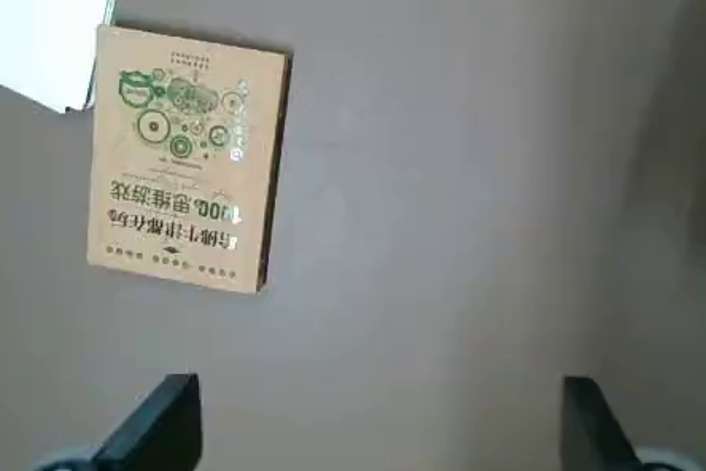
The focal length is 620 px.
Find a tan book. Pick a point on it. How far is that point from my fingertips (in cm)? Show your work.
Where the fingertips would meet: pixel (385, 385), depth: about 15.6 cm
Tan book: pixel (190, 158), depth: about 56.8 cm
Ahead = object depth - fingertip depth = 56.8 - 15.6 = 41.2 cm
Right of the fingertips: about -20.2 cm
Down from the fingertips: about -7.6 cm
Distance = sqrt(ahead^2 + right^2 + down^2) = sqrt(41.2^2 + (-20.2)^2 + (-7.6)^2) = 46.5 cm
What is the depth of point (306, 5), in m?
0.550
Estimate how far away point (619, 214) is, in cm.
57.2
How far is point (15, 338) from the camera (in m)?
0.637
